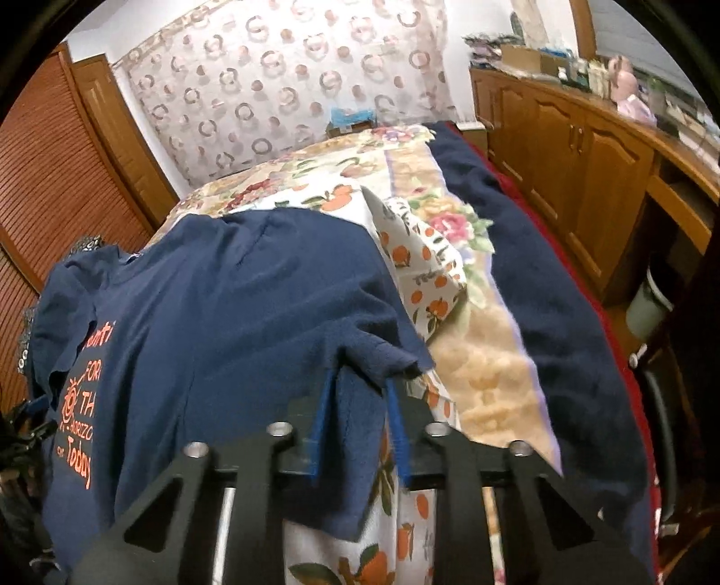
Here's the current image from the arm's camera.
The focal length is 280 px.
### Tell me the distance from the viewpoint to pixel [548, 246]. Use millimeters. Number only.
453

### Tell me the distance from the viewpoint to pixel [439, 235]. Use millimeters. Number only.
550

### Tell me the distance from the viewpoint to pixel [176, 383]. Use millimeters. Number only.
148

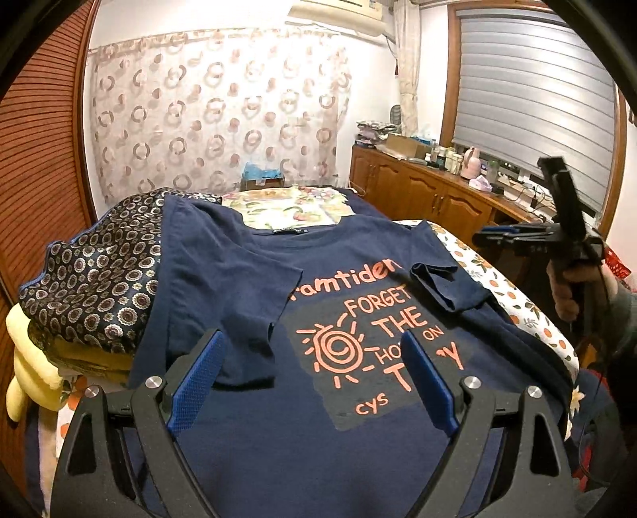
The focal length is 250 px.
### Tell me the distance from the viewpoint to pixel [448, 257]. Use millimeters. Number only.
384

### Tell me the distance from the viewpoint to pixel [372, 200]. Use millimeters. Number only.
2065

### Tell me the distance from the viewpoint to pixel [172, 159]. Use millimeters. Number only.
1589

